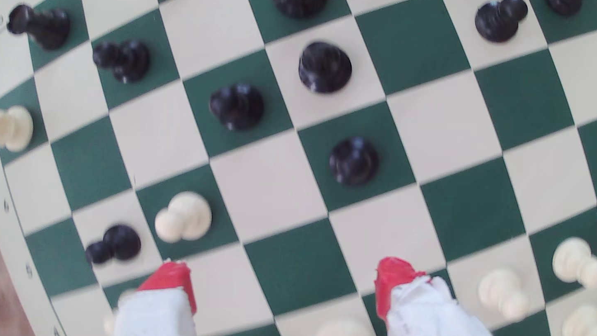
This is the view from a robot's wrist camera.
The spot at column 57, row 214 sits 213 mm from the camera.
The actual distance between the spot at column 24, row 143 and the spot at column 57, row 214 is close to 38 mm.
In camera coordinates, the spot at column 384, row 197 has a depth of 197 mm.
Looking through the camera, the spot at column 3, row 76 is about 213 mm away.
